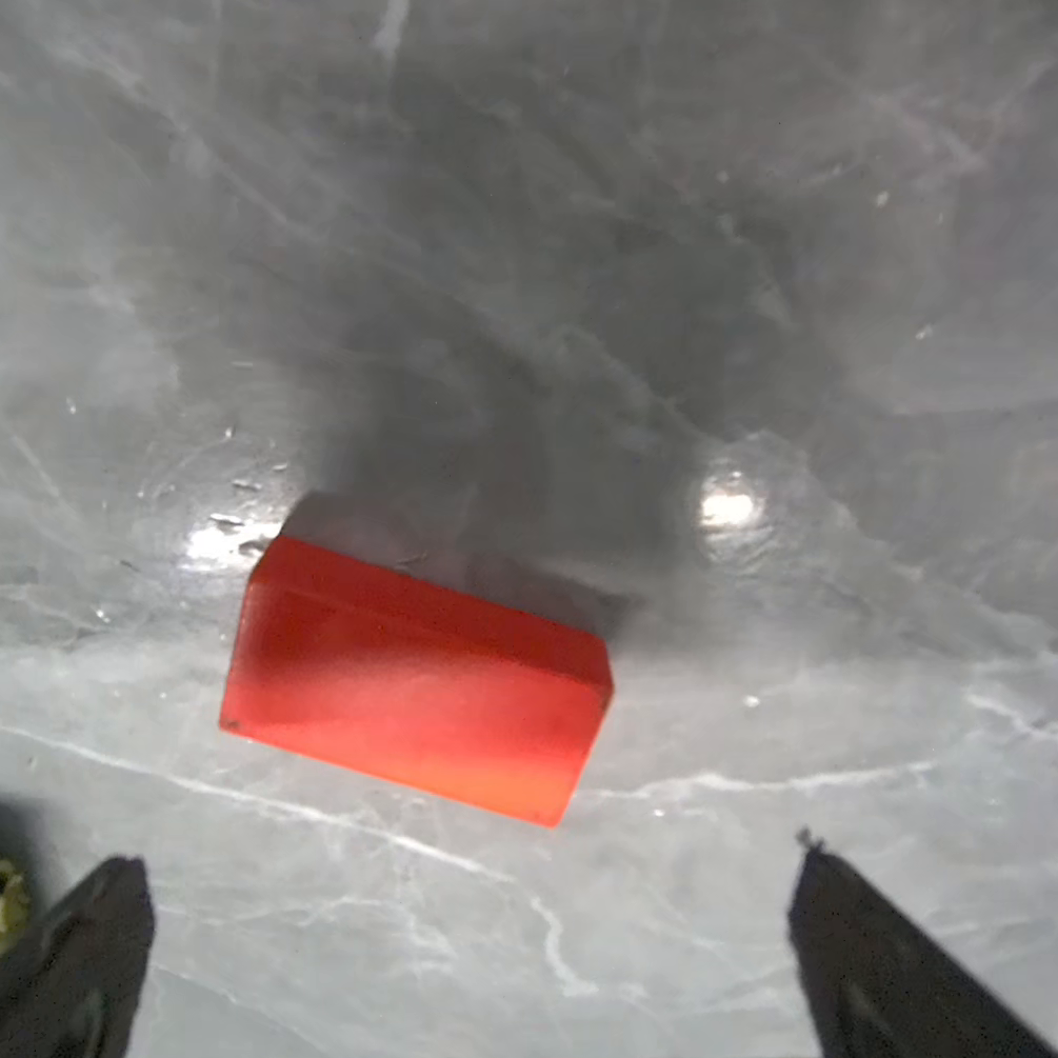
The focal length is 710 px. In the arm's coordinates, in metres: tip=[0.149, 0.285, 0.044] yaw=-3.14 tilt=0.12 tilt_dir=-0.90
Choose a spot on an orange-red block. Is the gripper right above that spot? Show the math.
Orange-red block: at (403, 680)
Where the gripper would land: (461, 774)
Offset right in the image ≈ -0.009 m
Offset up in the image ≈ 0.016 m
Image right, in the arm's axes = (cos(yaw), sin(yaw)) = (cos(-3.14), sin(-3.14)) = (-1.000, -0.002)
Image up, in the arm's axes = (-sin(yaw), cos(yaw)) = (0.002, -1.000)
Move = offset right × image right + offset up × image up = -0.009 × (-1.000, -0.002) + 0.016 × (0.002, -1.000) = (0.009, -0.016) m
Target = tip + move = (0.149, 0.285) + (0.009, -0.016) = (0.158, 0.269) m
Distance to move = √(0.009² + (-0.016)²) = 0.018 m
Lined up (within 0.02 m)? 0.018 < 0.02, so yes
